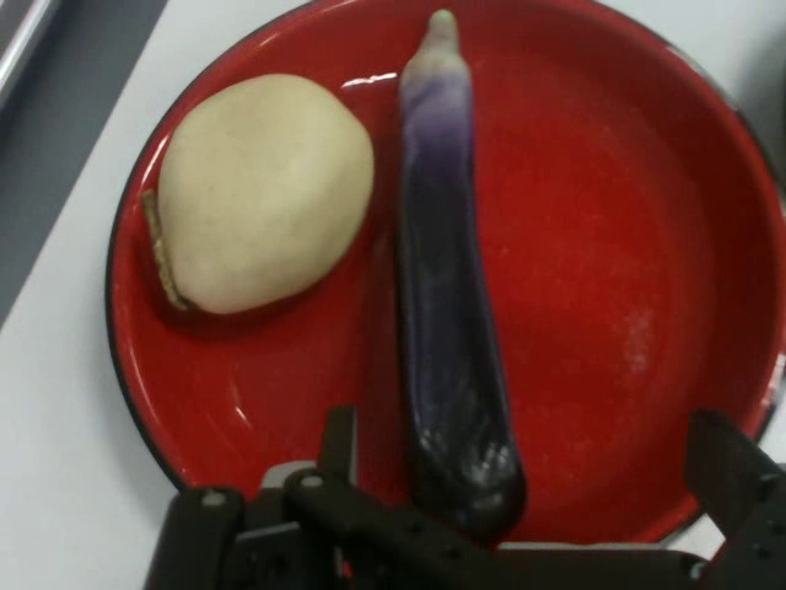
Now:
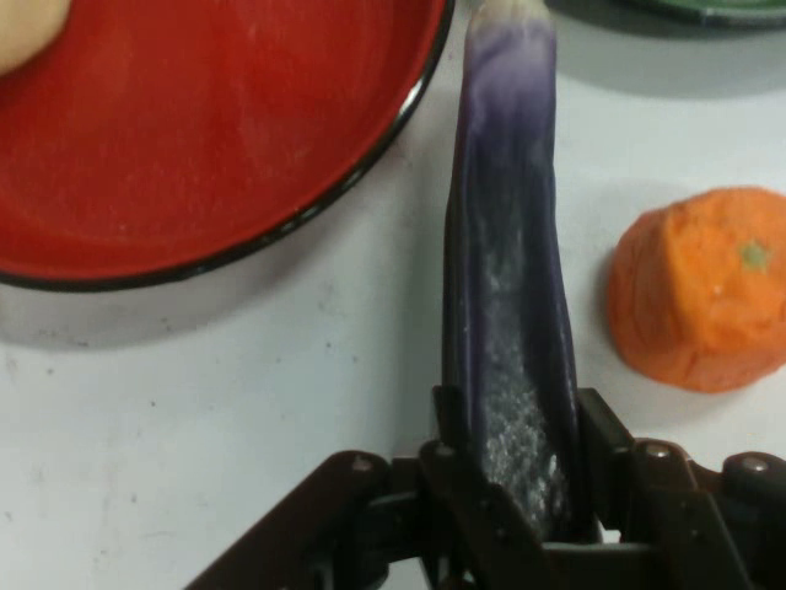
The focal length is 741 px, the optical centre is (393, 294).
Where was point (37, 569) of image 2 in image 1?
out of view
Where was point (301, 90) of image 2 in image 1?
[591, 368]
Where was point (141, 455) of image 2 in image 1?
out of view
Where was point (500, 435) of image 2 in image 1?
out of view
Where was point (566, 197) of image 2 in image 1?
out of view
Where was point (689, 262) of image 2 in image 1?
out of view
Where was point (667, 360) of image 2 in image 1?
out of view
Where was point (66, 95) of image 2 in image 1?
[344, 322]
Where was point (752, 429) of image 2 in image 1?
out of view
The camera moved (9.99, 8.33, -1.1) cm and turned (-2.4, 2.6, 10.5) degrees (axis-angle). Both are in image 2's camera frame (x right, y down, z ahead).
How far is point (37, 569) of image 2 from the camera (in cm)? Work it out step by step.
In image 1: out of view, so can't triangulate
Estimated depth ≈ 25.1 cm
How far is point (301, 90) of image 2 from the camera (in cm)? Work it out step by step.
In image 1: (591, 368)
Lens distortion: small
Corrected for the turn = (591, 368) rotated by (2.4, -2.6, -10.5) degrees = (562, 303)
Parallax in x = 562 - 301 = 261 px
Pixels from centre = 562 - 393 = 169 px
Depth = (focal length · move right - pixels from centre · move ahead) / parallax = (741 · 9.99 - 169 · (-1.1)) / 261 = (7402.59 - (-185.9)) / 261 = 7588.49 / 261 = 29.1 cm
